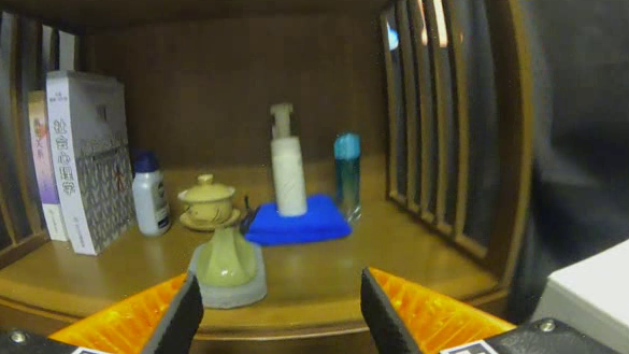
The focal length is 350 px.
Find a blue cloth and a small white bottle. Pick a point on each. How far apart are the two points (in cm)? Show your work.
Blue cloth: pixel (273, 229), depth ≈ 42.2 cm
Small white bottle: pixel (149, 192), depth ≈ 44.3 cm
Gap in the image plane ≈ 17.2 cm
Depth gap = 44.3 - 42.2 = 2.1 cm
Distance = sqrt(gap in the image plane^2 + depth gap^2) = sqrt(17.2^2 + 2.1^2) = 17.3 cm
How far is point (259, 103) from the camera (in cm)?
57.3
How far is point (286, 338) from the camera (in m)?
0.228
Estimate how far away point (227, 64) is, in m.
0.569
